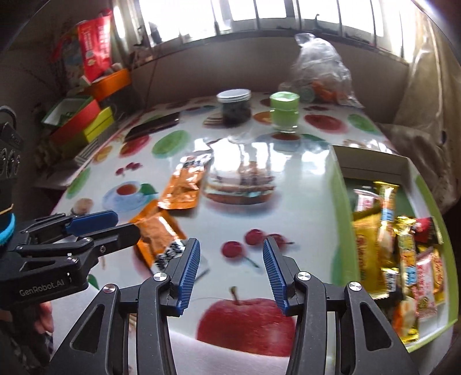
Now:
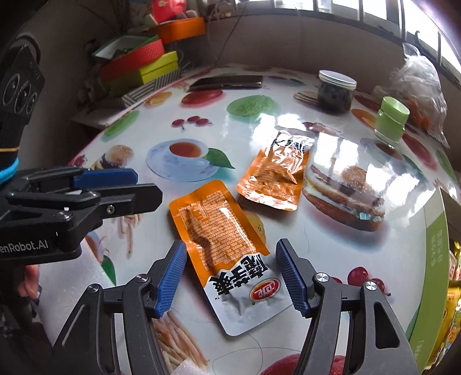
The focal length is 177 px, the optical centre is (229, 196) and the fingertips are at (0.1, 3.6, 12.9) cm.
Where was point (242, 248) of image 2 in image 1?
[169, 238]
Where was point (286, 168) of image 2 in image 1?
[189, 181]
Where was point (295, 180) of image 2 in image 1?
[196, 187]
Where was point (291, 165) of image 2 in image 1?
[193, 178]
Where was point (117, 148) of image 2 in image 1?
[81, 201]
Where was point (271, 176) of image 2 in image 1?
[180, 190]
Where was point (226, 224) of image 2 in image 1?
[160, 226]
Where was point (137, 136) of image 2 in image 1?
[93, 189]
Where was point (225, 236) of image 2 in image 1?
[159, 233]
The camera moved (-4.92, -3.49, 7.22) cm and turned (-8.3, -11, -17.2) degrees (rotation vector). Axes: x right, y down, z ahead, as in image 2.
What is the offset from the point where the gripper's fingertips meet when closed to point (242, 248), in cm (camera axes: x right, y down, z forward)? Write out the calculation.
In image 1: (169, 238)
Lens distortion: small
Corrected for the turn = (169, 238) rotated by (8.3, 11, 17.2) degrees = (200, 197)
Parallax in y = 197 - 248 = -51 px
Pixels from centre = 197 - 196 = 1 px
Depth = (focal length * move down - pixels from centre * move ahead) / parallax = (177 * (-3.49) - 1 * 7.22) / (-51) = (-617.73 - 7.22) / (-51) = -624.95 / (-51) = 12.3 cm
Right of the camera = (x - centre x) * depth / focal length = (242 - 229) * 12.3 / 177 = 0.9 cm
Down from the camera = (y - centre y) * depth / focal length = (248 - 196) * 12.3 / 177 = 3.6 cm
Offset = (right, down, depth) - fingertips = (0.9, 3.6, 12.3) - (0.1, 3.6, 12.9) = (0.8, 0.0, -0.6) cm
Would closing now pinch that exact spot? yes
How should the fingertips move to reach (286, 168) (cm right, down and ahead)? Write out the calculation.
In image 1: (189, 181)
Lens distortion: too large to triangulate
Depth by eye ≈ 15.9 cm
Right of the camera ≈ 5.3 cm
Down from the camera ≈ -2.6 cm
Offset = (right, down, depth) - fingertips = (5.3, -2.6, 15.9) - (0.1, 3.6, 12.9) = (5.2, -6.2, 3.0) cm
Would closing now pinch that exact spot? no
